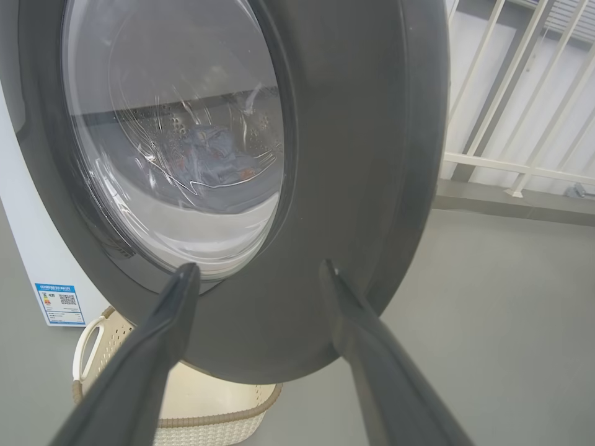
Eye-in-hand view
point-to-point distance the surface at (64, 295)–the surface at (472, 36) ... 64.6 inches
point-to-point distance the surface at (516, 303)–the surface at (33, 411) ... 46.3 inches
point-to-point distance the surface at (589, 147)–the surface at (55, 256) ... 78.3 inches
